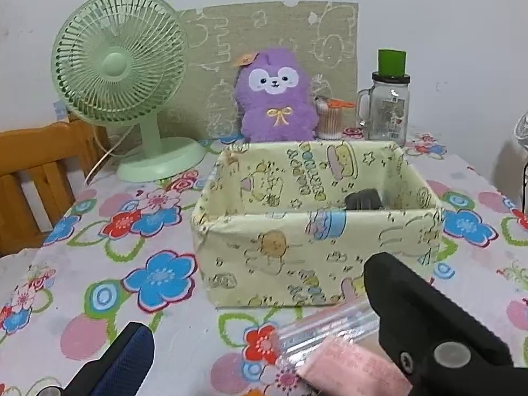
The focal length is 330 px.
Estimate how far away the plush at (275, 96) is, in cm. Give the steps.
True size: about 13.4 cm
Opposite edges: (237, 103), (310, 90)
Size in the image = sqrt((310 - 237)^2 + (103 - 90)^2) = 74 px
Depth = focal length * true size / size in the image = 330 * 13.4 / 74 = 59.8 cm
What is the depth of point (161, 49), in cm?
39.3
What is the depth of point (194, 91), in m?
0.623
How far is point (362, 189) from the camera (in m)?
0.375
